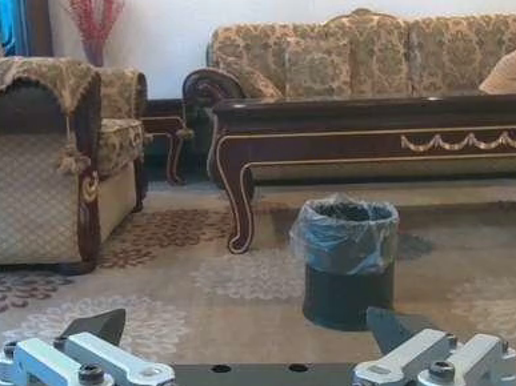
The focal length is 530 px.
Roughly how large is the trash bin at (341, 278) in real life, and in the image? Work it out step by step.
Physical size ≈ 34.9 cm
Opposite edges: (339, 329), (346, 196)
Apparent size = √((346 - 339)² + (329 - 196)²) = 133 px
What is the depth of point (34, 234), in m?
1.611
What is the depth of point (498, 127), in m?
1.700
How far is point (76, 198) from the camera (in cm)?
161.6
